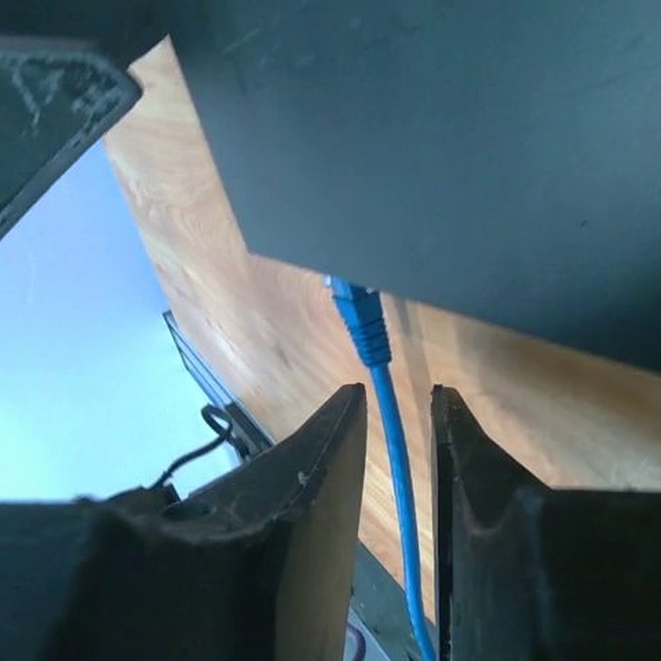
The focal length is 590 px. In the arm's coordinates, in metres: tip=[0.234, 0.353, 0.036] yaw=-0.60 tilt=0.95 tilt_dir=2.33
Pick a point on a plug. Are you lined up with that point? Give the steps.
Plug: pixel (358, 310)
Going straight down, the gripper lands at: (460, 362)
Offset right in the picture ≈ -0.025 m
Offset up in the picture ≈ 0.010 m
Picture right, in the arm's axes = (cos(yaw), sin(yaw)) = (cos(-0.60), sin(-0.60)) = (0.825, -0.565)
Picture up, in the arm's axes = (-sin(yaw), cos(yaw)) = (0.565, 0.825)
Move = offset right × picture right + offset up × picture up = -0.025 × (0.825, -0.565) + 0.010 × (0.565, 0.825) = (-0.015, 0.022) m
Target = tip + move = (0.234, 0.353) + (-0.015, 0.022) = (0.219, 0.375) m
Length of the move = √((-0.015)² + 0.022²) = 0.027 m
Lined up (within 0.02 m)? 0.027 ≥ 0.02, so no
